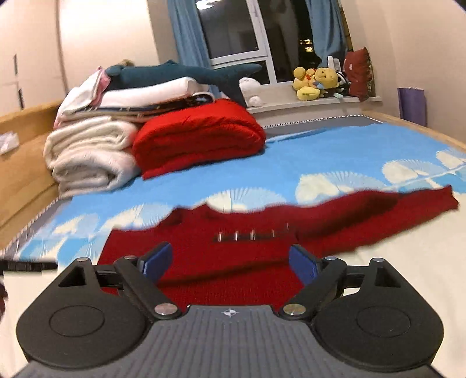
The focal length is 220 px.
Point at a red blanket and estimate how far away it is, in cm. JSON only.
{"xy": [220, 130], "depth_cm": 85.7}
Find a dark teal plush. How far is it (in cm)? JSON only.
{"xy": [125, 78], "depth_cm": 95.2}
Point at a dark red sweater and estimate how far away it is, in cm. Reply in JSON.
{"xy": [245, 271], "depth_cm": 35.3}
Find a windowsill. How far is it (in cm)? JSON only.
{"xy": [269, 106], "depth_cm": 131.1}
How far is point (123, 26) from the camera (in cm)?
105.1
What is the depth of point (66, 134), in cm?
89.5
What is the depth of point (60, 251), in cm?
53.9
